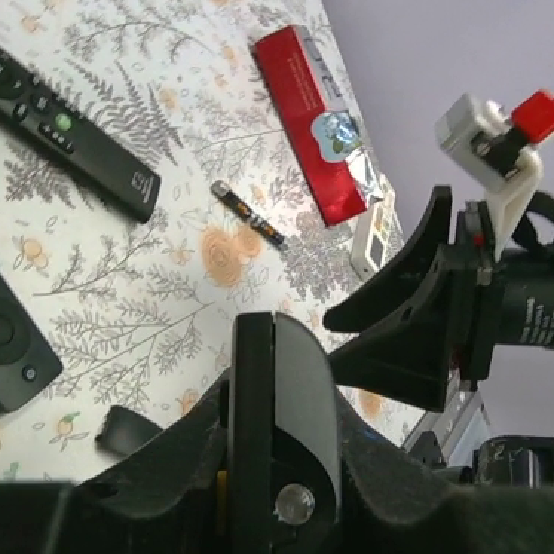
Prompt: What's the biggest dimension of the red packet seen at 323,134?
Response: 0.180 meters.

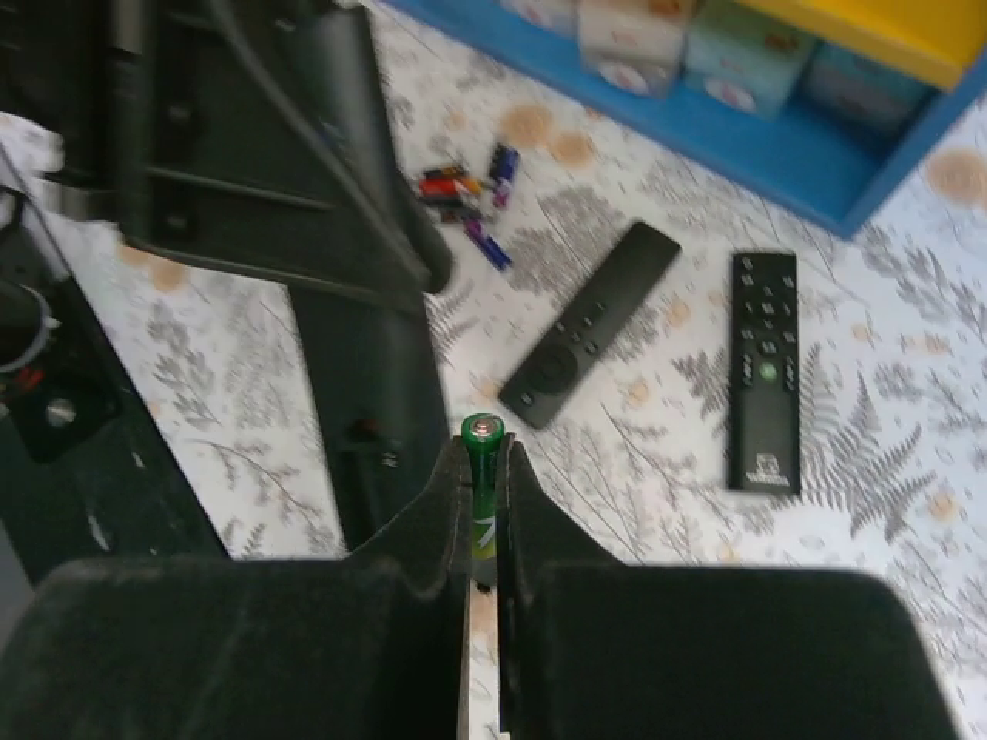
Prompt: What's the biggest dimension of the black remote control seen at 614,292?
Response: 0.148 meters.

